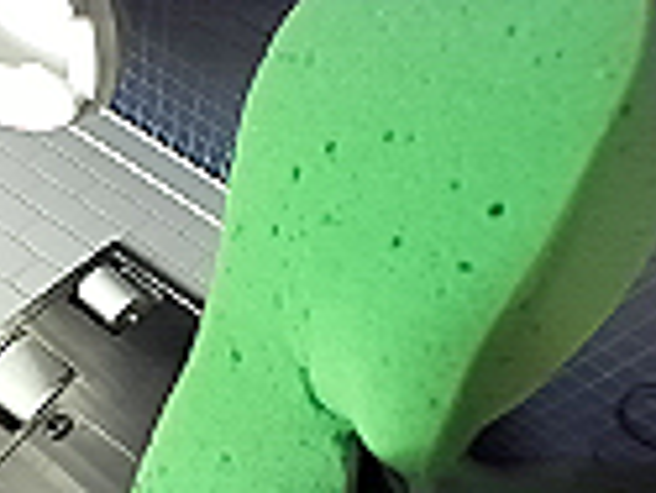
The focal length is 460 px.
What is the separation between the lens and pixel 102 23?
1.740 ft

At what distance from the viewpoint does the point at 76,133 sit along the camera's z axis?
112.4cm

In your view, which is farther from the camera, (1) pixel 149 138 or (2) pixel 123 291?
(1) pixel 149 138

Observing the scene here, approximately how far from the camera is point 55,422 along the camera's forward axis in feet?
2.363

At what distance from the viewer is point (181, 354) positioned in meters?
0.848

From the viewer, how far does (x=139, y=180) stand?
108.2 centimetres

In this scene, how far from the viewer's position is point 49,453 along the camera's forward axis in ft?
2.270

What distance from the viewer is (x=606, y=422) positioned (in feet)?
2.997

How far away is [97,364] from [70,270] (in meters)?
0.223

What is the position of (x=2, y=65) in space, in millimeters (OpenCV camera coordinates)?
(-455, -254, 620)

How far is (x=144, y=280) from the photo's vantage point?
91.9cm

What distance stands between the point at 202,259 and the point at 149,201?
0.203 metres

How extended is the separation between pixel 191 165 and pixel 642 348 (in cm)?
101.6

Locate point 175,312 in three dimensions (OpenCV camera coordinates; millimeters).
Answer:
(-303, 130, 896)

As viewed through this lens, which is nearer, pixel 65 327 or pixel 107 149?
pixel 65 327

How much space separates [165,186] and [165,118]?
16.5 centimetres

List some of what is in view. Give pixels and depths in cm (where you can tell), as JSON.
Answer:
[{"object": "steel paper dispenser", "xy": [49, 374], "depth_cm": 73.0}, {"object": "bright green sponge", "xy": [432, 222]}]
